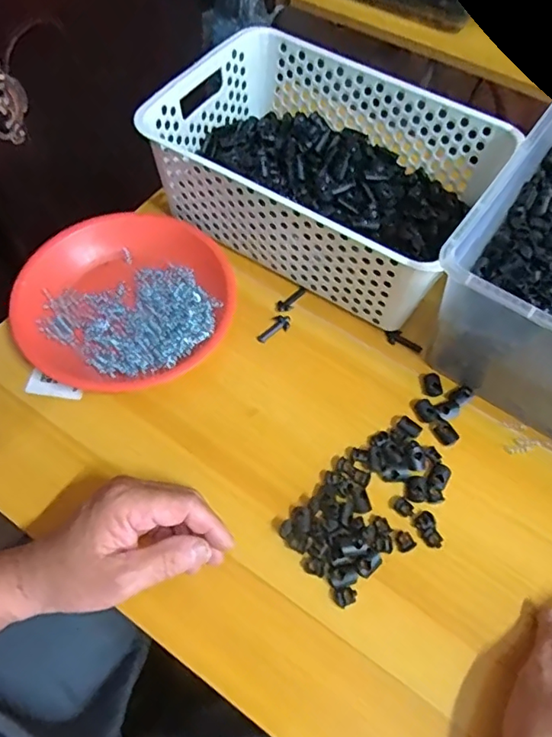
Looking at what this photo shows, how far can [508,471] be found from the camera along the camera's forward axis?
1.482ft

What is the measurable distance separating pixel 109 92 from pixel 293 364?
438 millimetres

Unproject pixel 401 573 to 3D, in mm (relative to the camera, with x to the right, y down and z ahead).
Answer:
(93, 152, 404)

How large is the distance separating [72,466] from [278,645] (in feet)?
0.680

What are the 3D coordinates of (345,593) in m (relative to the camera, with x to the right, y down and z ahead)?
(0.050, 0.163, 0.394)

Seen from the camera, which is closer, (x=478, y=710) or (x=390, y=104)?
(x=478, y=710)

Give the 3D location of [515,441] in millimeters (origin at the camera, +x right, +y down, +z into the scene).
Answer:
(203, 62, 462)

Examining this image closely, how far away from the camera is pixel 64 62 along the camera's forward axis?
0.590m

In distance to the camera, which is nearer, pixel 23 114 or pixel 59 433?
pixel 59 433

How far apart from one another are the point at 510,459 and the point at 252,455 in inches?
8.49

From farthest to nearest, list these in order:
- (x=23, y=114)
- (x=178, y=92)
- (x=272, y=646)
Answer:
(x=23, y=114) > (x=178, y=92) > (x=272, y=646)

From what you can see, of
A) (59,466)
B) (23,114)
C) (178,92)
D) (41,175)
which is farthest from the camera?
(41,175)

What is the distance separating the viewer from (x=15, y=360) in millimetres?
481

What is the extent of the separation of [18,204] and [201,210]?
29.6 cm

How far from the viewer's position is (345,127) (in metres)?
0.584

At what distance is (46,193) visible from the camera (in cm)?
69.4

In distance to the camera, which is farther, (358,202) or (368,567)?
(358,202)

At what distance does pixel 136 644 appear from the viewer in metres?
0.581

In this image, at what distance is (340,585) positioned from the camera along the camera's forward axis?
0.397 meters

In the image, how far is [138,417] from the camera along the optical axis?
0.445 m

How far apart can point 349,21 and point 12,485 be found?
0.823m

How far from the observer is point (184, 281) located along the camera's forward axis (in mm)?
518

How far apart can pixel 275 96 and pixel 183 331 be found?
0.310 metres
